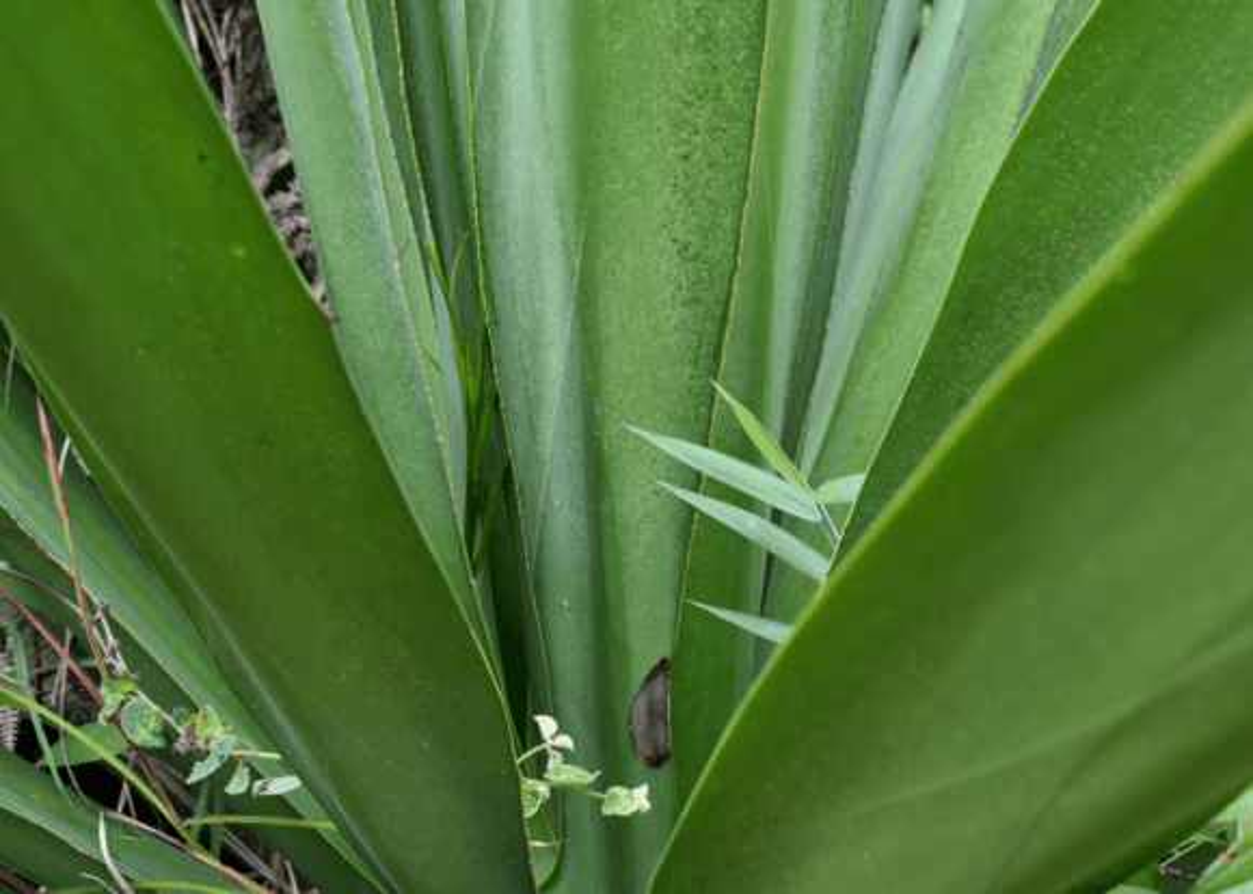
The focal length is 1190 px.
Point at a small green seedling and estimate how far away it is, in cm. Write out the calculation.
Pixel: (573, 778)
Opposite edges: (523, 754), (644, 813)
Size in the image = √((644 − 523)² + (813 − 754)²) = 135 px
Real size ≈ 4.5 cm
Distance = focal length × real size ÷ size in the image = 1190 × 4.5 ÷ 135 = 39.7 cm
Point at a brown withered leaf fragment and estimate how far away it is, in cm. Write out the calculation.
Pixel: (651, 718)
Opposite edges: (649, 765), (662, 659)
Size in the image = √((662 − 649)² + (765 − 659)²) = 107 px
Real size ≈ 4.2 cm
Distance = focal length × real size ÷ size in the image = 1190 × 4.2 ÷ 107 = 46.7 cm
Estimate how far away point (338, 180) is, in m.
0.452
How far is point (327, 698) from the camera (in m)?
0.294
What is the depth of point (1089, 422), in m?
0.213
